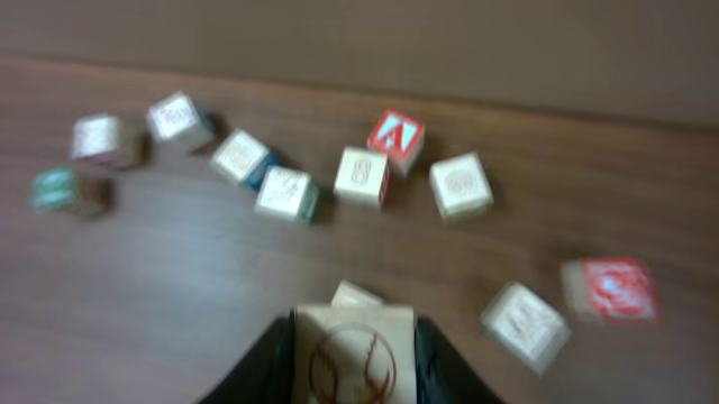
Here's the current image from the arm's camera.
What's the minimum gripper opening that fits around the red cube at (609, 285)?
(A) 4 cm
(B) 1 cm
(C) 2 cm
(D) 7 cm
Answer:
A
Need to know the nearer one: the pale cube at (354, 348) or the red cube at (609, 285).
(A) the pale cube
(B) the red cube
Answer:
A
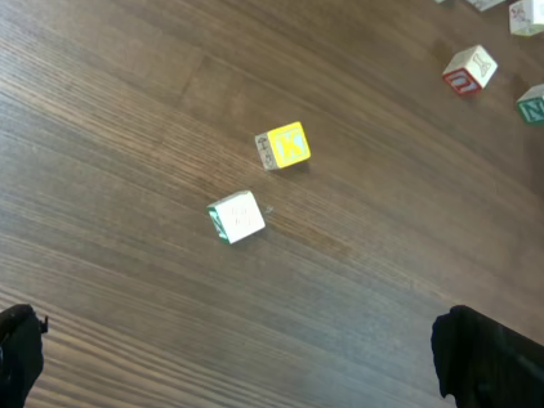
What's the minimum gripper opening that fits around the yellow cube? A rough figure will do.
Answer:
4 cm.
